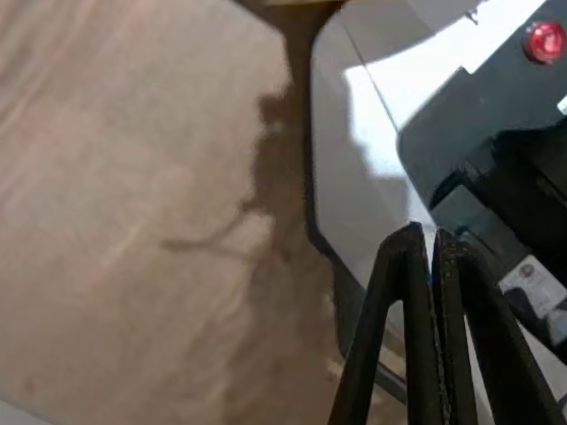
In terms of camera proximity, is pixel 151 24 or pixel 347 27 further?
pixel 151 24

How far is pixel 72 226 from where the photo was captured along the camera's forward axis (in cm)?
78.4

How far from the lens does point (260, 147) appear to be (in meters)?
0.753

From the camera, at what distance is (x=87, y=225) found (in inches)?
30.92

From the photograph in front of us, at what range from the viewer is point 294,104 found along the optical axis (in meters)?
0.727

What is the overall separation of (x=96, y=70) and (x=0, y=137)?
12.5cm

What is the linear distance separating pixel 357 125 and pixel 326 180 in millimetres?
51

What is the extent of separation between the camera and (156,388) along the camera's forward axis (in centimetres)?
88.4

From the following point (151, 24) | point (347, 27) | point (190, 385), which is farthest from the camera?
point (190, 385)

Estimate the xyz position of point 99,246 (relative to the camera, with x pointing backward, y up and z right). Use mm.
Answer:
(-797, -41, -210)

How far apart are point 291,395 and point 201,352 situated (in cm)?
14.0

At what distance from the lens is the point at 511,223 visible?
0.581 m

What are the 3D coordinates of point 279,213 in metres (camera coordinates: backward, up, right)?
(-0.786, -0.001, -0.003)

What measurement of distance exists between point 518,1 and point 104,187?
1.606ft

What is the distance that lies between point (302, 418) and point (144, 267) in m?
0.310

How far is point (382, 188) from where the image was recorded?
20.74 inches

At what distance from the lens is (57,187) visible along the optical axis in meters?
0.765

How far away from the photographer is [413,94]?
49.7cm

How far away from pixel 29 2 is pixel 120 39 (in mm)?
87

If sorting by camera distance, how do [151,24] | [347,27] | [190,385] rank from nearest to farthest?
[347,27], [151,24], [190,385]

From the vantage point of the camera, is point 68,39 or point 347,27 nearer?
point 347,27

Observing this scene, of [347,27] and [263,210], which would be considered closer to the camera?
[347,27]

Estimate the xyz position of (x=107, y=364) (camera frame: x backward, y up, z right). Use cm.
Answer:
(-86.3, -19.5, -22.2)
